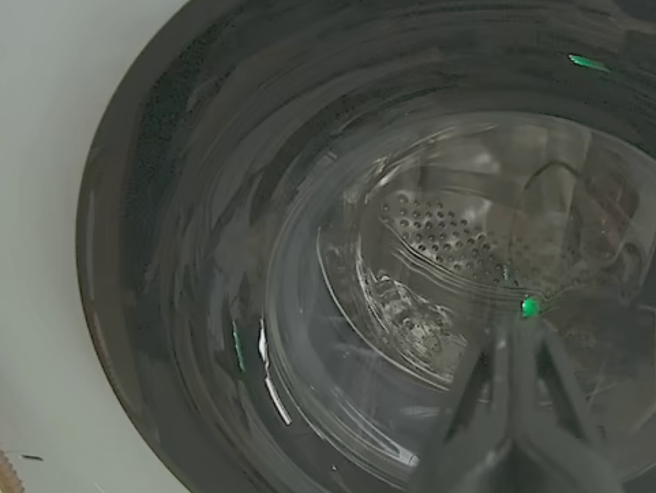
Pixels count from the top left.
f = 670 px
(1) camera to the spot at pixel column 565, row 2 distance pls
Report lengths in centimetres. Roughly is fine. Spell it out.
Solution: Thirty centimetres
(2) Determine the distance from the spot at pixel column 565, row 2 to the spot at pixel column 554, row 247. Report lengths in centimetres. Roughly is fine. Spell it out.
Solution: Seventeen centimetres
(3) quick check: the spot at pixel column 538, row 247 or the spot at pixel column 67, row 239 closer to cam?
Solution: The spot at pixel column 538, row 247
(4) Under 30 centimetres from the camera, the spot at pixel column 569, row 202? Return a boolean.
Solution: False
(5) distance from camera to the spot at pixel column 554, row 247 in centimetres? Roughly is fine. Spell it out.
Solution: Forty-three centimetres
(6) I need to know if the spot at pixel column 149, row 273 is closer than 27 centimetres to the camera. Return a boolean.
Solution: False
